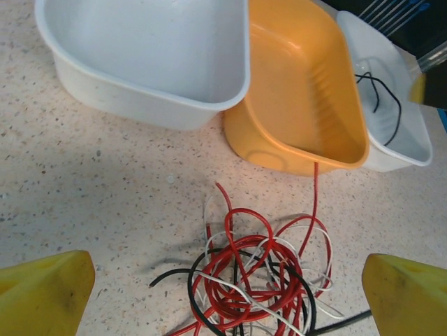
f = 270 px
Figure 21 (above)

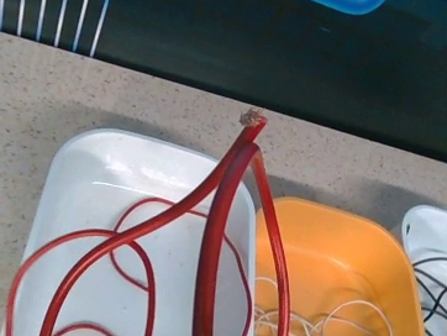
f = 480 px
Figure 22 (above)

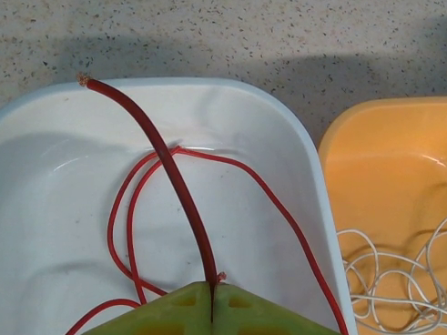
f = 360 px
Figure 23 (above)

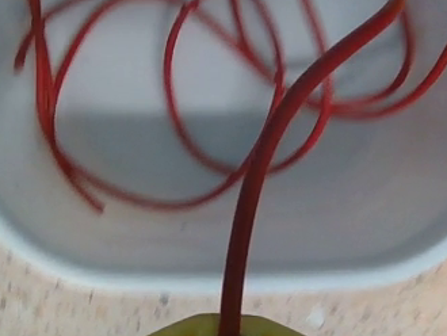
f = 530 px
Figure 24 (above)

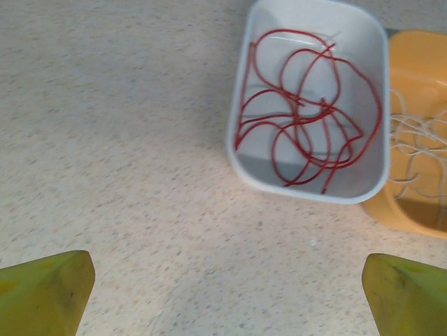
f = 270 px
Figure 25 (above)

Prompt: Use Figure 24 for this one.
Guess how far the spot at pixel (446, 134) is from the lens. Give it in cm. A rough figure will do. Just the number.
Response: 17

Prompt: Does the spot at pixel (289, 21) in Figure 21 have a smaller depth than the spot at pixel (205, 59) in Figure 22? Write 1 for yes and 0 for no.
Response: 1

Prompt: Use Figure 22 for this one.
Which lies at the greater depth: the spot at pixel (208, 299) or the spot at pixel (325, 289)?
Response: spot at pixel (325, 289)

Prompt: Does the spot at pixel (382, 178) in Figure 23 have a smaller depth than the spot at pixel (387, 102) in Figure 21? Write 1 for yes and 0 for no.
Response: 1

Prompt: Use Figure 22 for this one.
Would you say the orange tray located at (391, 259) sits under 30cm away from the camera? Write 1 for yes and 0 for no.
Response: 0

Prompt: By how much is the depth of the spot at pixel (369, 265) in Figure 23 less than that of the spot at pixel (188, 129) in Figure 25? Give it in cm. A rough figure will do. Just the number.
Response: 9

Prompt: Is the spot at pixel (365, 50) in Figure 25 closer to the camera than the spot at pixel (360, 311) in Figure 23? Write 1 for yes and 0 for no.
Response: 0

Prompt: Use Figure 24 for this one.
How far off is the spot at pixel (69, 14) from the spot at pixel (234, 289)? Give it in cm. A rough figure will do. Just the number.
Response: 15

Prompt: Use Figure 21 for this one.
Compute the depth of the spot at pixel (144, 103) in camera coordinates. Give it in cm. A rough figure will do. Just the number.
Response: 21

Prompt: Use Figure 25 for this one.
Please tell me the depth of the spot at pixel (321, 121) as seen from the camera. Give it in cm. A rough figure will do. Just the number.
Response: 34

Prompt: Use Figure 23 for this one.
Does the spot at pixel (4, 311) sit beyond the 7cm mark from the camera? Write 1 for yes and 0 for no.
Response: 1

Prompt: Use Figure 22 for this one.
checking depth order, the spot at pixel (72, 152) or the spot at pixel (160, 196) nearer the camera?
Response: spot at pixel (72, 152)

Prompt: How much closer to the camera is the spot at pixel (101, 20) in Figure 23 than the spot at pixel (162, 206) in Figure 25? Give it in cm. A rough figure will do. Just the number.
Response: 6

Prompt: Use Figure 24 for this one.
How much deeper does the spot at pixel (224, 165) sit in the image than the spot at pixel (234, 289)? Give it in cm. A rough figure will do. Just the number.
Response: 12

